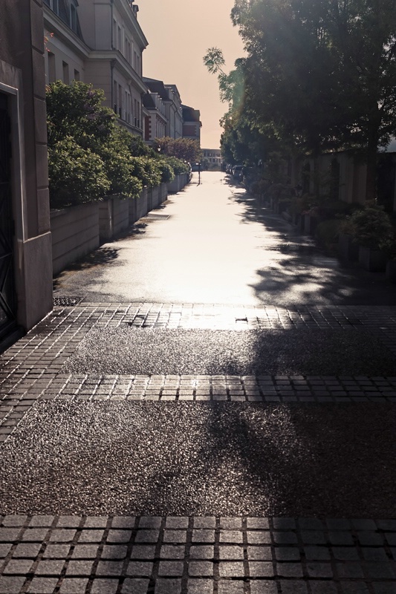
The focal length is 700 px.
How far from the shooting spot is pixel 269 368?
7.64m

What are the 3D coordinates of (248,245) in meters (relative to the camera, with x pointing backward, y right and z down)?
(-20.45, 1.48, -1.51)

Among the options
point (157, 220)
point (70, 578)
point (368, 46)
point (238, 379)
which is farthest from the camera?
point (157, 220)

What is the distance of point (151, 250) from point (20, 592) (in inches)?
592

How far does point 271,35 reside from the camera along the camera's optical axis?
77.1 ft

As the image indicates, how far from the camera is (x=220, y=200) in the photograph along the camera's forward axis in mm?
49562

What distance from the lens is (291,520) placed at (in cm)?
434

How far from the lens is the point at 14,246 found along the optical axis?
898cm

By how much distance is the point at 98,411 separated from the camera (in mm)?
6277

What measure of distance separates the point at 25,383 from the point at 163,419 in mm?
1732

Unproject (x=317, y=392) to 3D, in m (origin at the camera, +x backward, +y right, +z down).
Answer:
(-6.87, 1.17, 0.94)

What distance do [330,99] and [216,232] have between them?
5908 mm

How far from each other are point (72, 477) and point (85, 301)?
657 centimetres

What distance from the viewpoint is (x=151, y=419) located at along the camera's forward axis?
19.9 feet

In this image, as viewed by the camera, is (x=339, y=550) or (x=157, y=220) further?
(x=157, y=220)

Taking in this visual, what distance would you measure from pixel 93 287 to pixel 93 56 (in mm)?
29150

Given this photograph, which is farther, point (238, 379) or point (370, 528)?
point (238, 379)

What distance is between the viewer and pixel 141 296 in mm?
11789

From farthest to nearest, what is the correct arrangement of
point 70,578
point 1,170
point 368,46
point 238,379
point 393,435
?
point 368,46, point 1,170, point 238,379, point 393,435, point 70,578

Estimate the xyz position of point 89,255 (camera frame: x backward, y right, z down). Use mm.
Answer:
(-16844, -2609, -992)

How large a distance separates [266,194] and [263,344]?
35.5 m

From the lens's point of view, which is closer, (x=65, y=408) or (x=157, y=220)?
(x=65, y=408)

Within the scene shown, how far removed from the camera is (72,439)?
5617 mm
